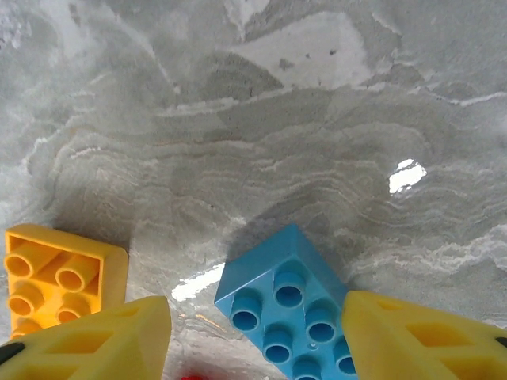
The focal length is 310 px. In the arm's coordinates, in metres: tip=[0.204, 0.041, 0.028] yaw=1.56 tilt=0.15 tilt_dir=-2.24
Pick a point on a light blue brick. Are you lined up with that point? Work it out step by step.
Light blue brick: at (289, 305)
Spot straight below the gripper: (258, 306)
Error right in the picture ≈ 0.009 m
Error up in the picture ≈ 0.002 m
Picture right, in the arm's axes = (cos(yaw), sin(yaw)) = (cos(1.56), sin(1.56)) = (0.011, 1.000)
Picture up, in the arm's axes = (-sin(yaw), cos(yaw)) = (-1.000, 0.011)
Move = error right · picture right + error up · picture up = 0.009 · (0.011, 1.000) + 0.002 · (-1.000, 0.011) = (-0.002, 0.009) m
New position = tip + move = (0.204, 0.041) + (-0.002, 0.009) = (0.202, 0.050) m
Length of the move = √((-0.002)² + 0.009²) = 0.009 m
Lined up (within 0.02 m)? 0.009 < 0.02, so yes
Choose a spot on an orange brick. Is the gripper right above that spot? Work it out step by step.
Orange brick: at (55, 273)
Spot straight below the gripper: (258, 306)
Error right in the picture ≈ -0.066 m
Error up in the picture ≈ 0.007 m
Picture right, in the arm's axes = (cos(yaw), sin(yaw)) = (cos(1.56), sin(1.56)) = (0.011, 1.000)
Picture up, in the arm's axes = (-sin(yaw), cos(yaw)) = (-1.000, 0.011)
Move = error right · picture right + error up · picture up = -0.066 · (0.011, 1.000) + 0.007 · (-1.000, 0.011) = (-0.008, -0.066) m
New position = tip + move = (0.204, 0.041) + (-0.008, -0.066) = (0.196, -0.025) m
Length of the move = √((-0.008)² + (-0.066)²) = 0.066 m
Lined up (within 0.02 m)? 0.066 ≥ 0.02, so no
